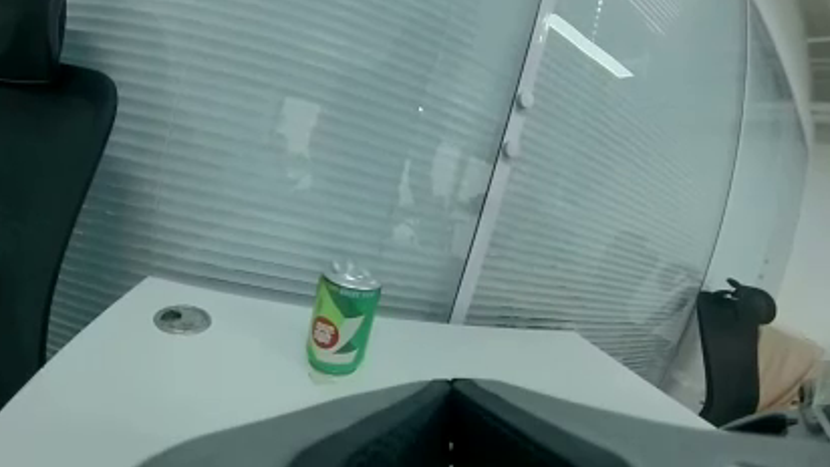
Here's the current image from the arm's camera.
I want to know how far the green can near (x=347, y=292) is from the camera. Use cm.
27.5 centimeters.
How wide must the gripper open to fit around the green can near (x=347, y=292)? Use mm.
Around 60 millimeters, I'd say.
